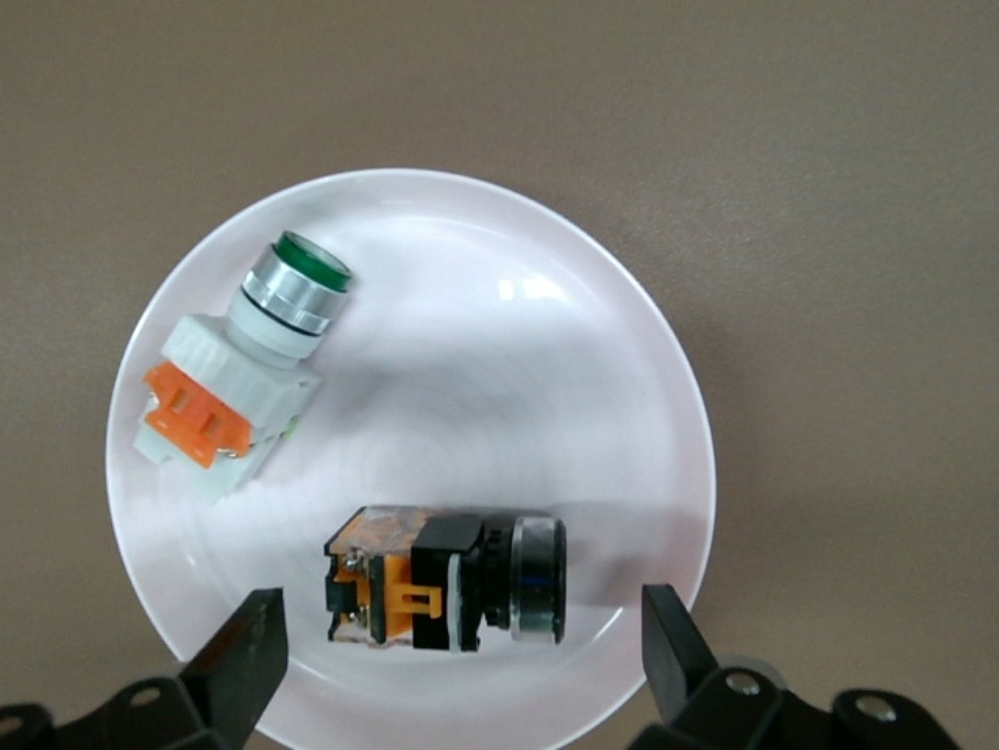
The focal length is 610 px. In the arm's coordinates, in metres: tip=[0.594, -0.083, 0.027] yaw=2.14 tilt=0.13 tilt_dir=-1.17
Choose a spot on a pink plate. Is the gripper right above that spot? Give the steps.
Pink plate: pixel (623, 314)
Going straight down, the gripper lands at: (463, 597)
Gap right in the picture ≈ 0.044 m
Gap up in the picture ≈ 0.075 m
Picture right, in the arm's axes = (cos(yaw), sin(yaw)) = (cos(2.14), sin(2.14)) = (-0.539, 0.842)
Picture up, in the arm's axes = (-sin(yaw), cos(yaw)) = (-0.842, -0.539)
Move = gap right × picture right + gap up × picture up = 0.044 × (-0.539, 0.842) + 0.075 × (-0.842, -0.539) = (-0.087, -0.003) m
Goal = tip + move = (0.594, -0.083) + (-0.087, -0.003) = (0.507, -0.086) m
Distance to move = √((-0.087)² + (-0.003)²) = 0.087 m
Lined up (within 0.02 m)? 0.087 ≥ 0.02, so no
